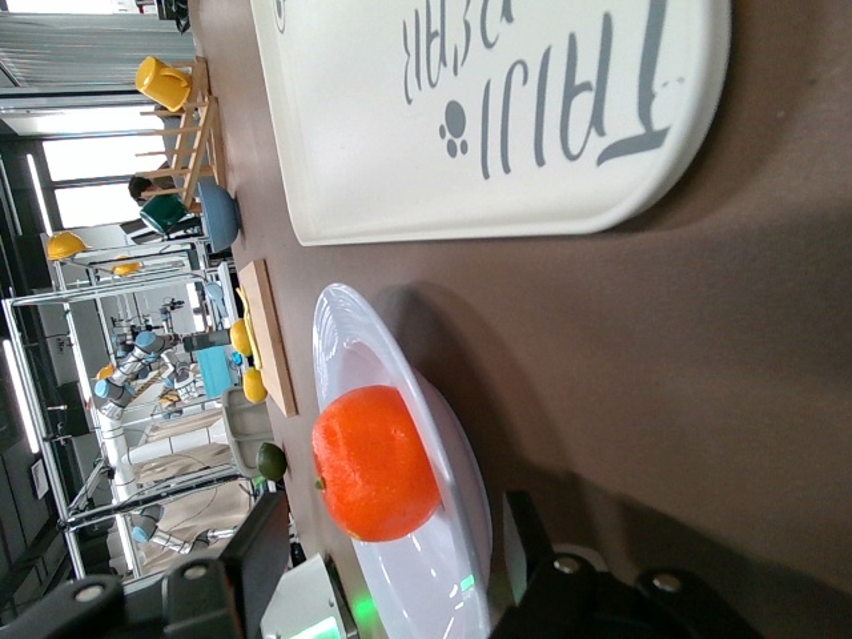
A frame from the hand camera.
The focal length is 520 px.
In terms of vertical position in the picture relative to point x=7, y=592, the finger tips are further up.
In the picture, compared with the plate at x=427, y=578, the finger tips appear higher.
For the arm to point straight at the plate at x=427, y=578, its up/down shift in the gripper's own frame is 94 millimeters down.
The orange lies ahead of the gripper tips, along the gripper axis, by 62 millimeters.
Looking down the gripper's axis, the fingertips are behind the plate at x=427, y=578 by 107 millimeters.
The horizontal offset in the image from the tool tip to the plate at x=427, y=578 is 11 millimeters right.
